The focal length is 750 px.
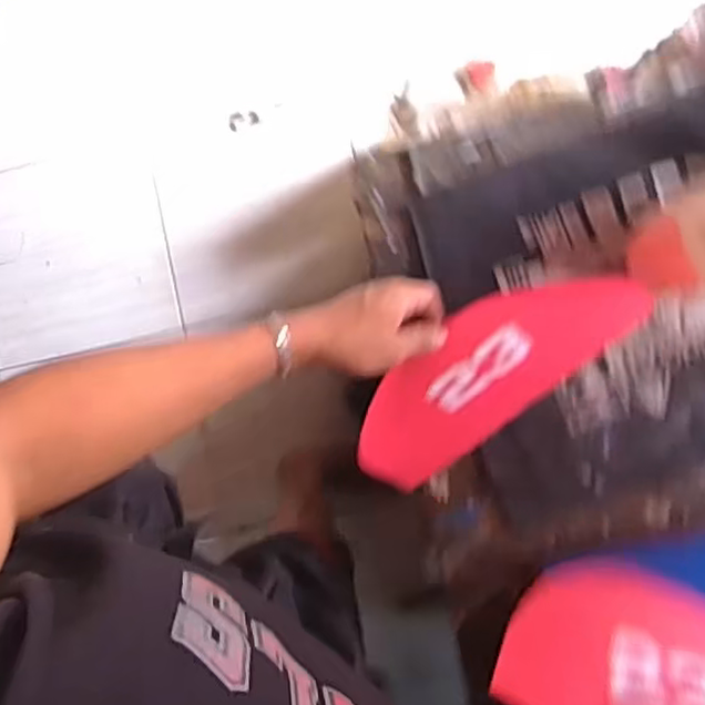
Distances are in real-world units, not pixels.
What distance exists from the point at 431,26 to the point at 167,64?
1.774ft

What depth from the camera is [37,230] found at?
1496mm

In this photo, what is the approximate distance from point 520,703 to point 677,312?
408 millimetres

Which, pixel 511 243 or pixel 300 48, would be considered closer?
pixel 511 243

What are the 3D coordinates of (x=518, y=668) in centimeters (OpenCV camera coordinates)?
(13.7, 26.4, 66.6)

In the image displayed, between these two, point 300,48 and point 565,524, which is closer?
point 565,524

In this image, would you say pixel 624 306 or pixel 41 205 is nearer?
pixel 624 306

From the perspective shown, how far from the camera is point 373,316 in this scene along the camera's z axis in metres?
0.541

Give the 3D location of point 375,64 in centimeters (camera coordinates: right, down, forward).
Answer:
(4.3, -57.9, 145.5)

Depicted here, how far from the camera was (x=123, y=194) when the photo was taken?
147.3 centimetres

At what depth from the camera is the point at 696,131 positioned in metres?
0.769

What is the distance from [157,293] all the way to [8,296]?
1.068ft

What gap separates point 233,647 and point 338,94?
1320mm

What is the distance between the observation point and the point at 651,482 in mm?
798

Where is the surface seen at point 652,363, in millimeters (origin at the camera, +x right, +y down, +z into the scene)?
(303, 7, 789)

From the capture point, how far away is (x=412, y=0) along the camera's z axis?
1.431m

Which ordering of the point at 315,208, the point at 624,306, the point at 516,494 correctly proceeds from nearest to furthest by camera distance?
the point at 624,306 < the point at 516,494 < the point at 315,208

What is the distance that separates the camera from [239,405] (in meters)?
1.439

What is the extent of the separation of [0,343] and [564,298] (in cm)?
119.5

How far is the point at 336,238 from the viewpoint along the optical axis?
1386mm

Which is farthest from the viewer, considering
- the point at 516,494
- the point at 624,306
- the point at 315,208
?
the point at 315,208

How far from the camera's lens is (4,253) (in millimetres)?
1500

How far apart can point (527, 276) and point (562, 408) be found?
0.142 meters
